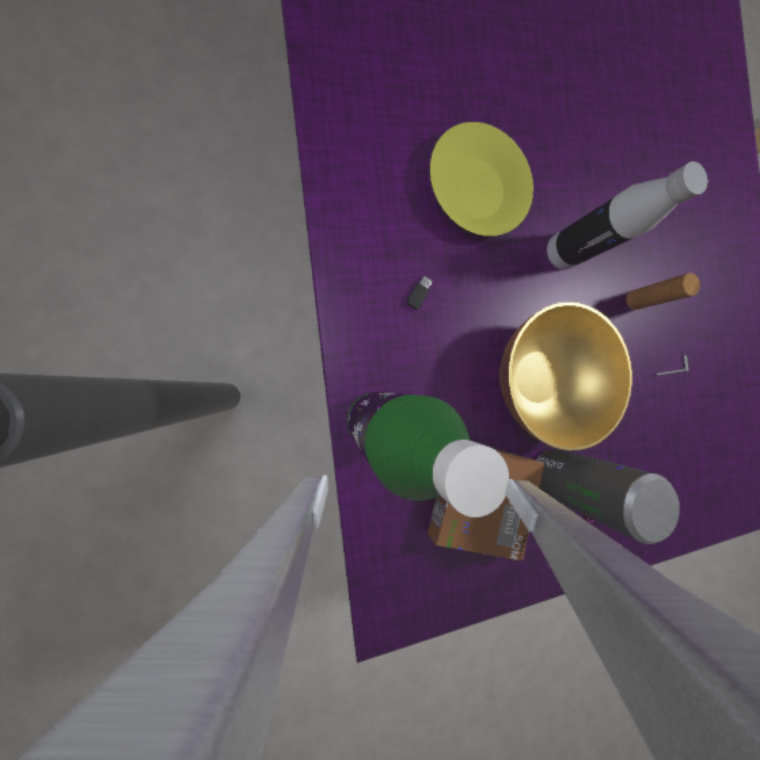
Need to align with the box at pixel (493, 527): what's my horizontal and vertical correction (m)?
0.122 metres right, then 0.197 metres down
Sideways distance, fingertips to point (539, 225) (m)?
0.211 metres right
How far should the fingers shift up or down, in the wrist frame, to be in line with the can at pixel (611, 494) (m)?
0.120 metres down
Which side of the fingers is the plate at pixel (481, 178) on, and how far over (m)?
0.122 metres right
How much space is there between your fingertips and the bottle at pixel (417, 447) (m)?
0.044 metres
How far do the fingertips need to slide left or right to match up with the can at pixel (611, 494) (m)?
0.213 metres right
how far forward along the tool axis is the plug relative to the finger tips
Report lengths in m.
0.268 metres
